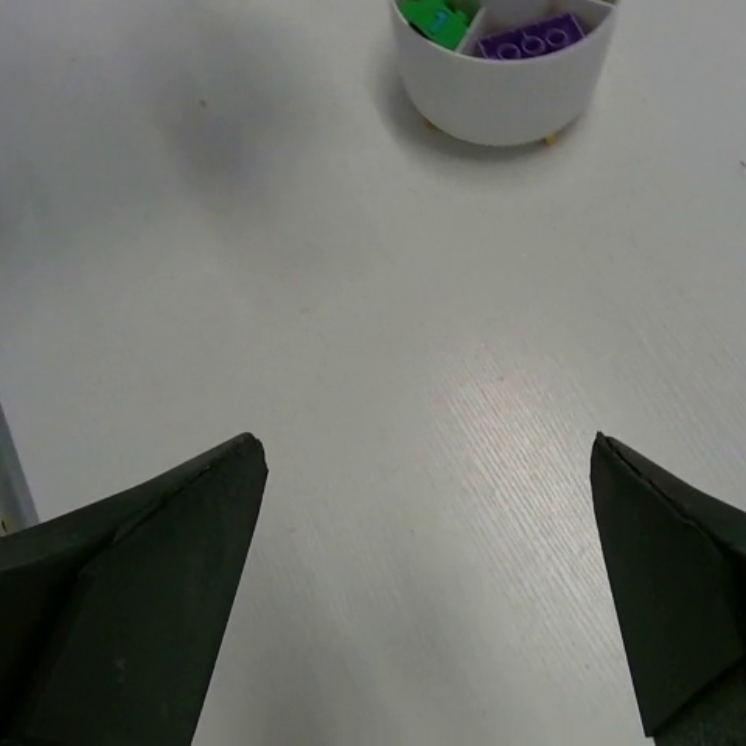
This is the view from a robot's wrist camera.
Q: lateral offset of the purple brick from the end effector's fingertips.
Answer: 2.4 inches right or so.
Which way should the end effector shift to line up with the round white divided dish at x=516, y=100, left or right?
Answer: The answer is right.
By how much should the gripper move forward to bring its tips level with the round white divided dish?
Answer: Approx. 11.9 inches.
